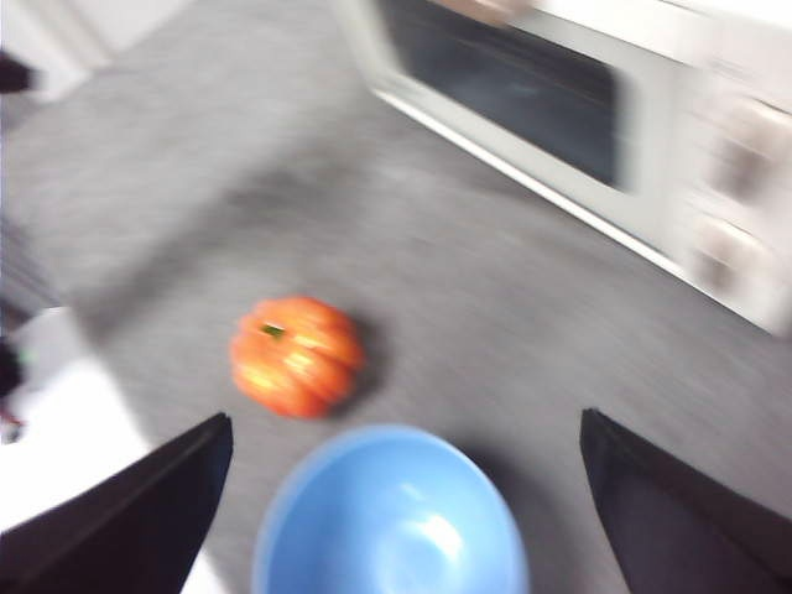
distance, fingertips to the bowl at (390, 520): 24 cm
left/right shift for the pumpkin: left: 7 cm
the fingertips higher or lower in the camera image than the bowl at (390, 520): higher
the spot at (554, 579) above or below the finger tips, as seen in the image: below
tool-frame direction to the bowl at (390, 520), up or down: down
